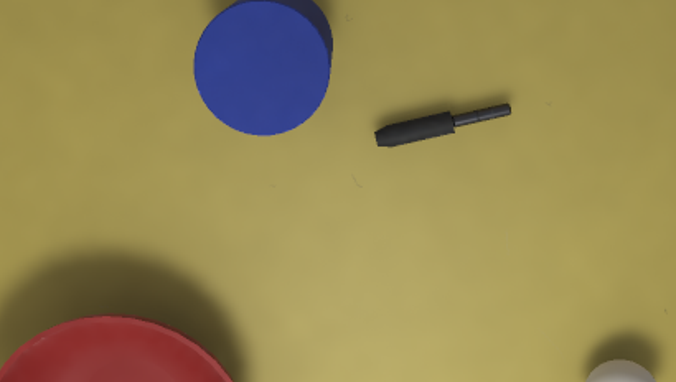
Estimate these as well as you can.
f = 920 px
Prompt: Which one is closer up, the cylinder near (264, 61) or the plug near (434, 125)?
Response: The cylinder

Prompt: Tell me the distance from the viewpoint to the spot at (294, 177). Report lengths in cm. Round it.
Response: 48 cm

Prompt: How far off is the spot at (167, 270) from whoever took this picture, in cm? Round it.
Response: 50 cm

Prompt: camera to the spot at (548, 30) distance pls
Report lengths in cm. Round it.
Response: 46 cm

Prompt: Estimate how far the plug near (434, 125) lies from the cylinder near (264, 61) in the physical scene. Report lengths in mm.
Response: 114 mm

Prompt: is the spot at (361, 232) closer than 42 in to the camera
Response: Yes

